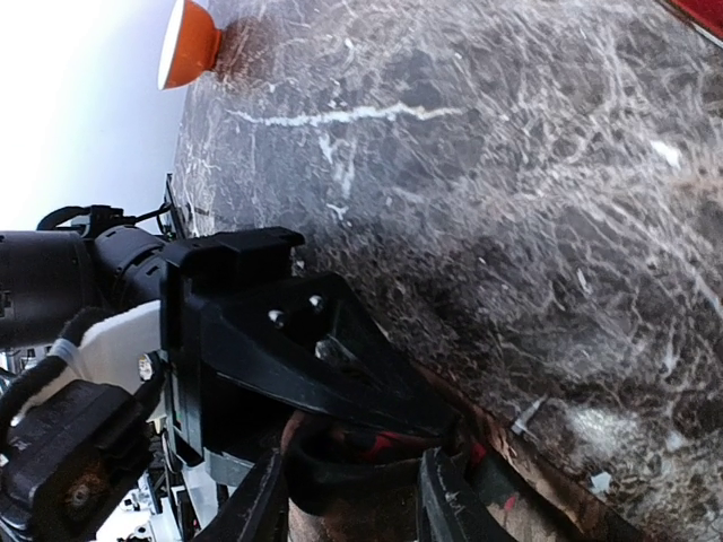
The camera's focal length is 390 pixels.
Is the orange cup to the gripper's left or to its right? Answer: left
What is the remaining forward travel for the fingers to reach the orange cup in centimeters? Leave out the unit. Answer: 35.6
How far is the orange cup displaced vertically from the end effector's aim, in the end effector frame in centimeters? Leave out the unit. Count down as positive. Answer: -16.3
